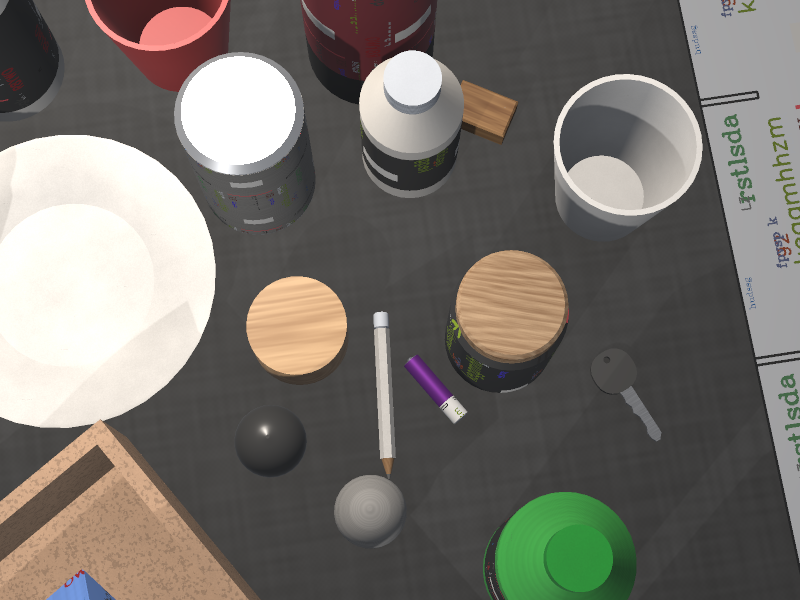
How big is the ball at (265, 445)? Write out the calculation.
Physical size ≈ 3.8 cm
Opposite edges: (245, 466), (295, 416)
Size in pixels = √((295 − 245)² + (466 − 416)²) = 71 px
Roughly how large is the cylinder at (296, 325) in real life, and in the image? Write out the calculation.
Physical size ≈ 6.0 cm
Opposite edges: (275, 282), (322, 378)
Size in pixels = √((322 − 275)² + (378 − 282)²) = 107 px
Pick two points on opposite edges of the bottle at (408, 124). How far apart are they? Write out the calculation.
Physical size ≈ 5.4 cm
Opposite edges: (360, 124), (461, 124)
Size in pixels = 461 − 360 = 101 px
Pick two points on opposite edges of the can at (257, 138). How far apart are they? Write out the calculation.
Physical size ≈ 6.4 cm
Opposite edges: (192, 167), (305, 118)
Size in pixels = √((305 − 192)² + (167 − 118)²) = 123 px
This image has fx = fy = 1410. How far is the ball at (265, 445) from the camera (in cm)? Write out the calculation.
Depth = focal length × physical size / size in pixels = 1410 × 3.8 / 71 = 75.5 cm
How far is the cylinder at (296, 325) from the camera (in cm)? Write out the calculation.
Depth = focal length × physical size / size in pixels = 1410 × 6.0 / 107 = 79.1 cm
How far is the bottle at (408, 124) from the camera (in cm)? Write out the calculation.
Depth = focal length × physical size / size in pixels = 1410 × 5.4 / 101 = 75.4 cm
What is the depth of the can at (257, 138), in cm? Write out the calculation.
Depth = focal length × physical size / size in pixels = 1410 × 6.4 / 123 = 73.4 cm
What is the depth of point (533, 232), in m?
0.826
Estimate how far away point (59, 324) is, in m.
0.808
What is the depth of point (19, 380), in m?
0.794
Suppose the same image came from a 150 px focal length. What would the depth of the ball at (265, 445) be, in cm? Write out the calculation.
Depth = focal length × physical size / size in pixels = 150 × 3.8 / 71 = 8.0 cm
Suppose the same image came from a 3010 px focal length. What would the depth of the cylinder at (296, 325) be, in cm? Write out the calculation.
Depth = focal length × physical size / size in pixels = 3010 × 6.0 / 107 = 168.8 cm
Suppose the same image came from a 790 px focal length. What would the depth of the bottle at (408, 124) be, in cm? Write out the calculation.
Depth = focal length × physical size / size in pixels = 790 × 5.4 / 101 = 42.2 cm
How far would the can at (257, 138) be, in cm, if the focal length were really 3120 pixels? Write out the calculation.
Depth = focal length × physical size / size in pixels = 3120 × 6.4 / 123 = 162.3 cm
